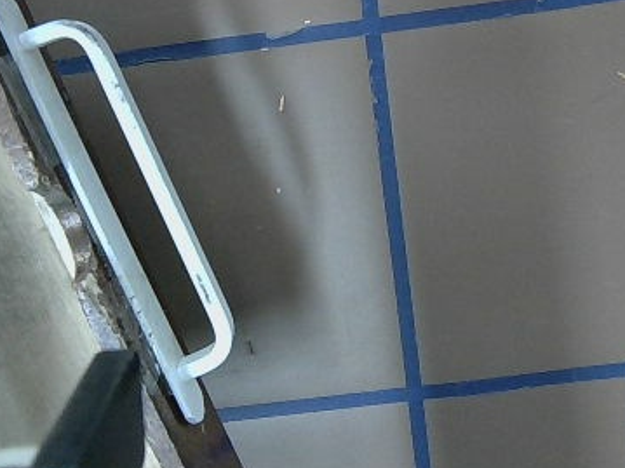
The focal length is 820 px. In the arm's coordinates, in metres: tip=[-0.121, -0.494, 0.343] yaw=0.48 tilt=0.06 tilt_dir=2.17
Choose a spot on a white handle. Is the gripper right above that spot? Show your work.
White handle: pixel (25, 40)
Spot straight below the gripper: (363, 148)
Offset right in the picture ≈ -0.138 m
Offset up in the picture ≈ 0.065 m
Picture right, in the arm's axes = (cos(yaw), sin(yaw)) = (cos(0.48), sin(0.48)) = (0.887, 0.462)
Picture up, in the arm's axes = (-sin(yaw), cos(yaw)) = (-0.462, 0.887)
Move = offset right × picture right + offset up × picture up = -0.138 × (0.887, 0.462) + 0.065 × (-0.462, 0.887) = (-0.152, -0.006) m
Goal = tip + move = (-0.121, -0.494) + (-0.152, -0.006) = (-0.273, -0.500) m
Length of the move = √((-0.152)² + (-0.006)²) = 0.152 m
Lined up (within 0.02 m)? 0.152 ≥ 0.02, so no
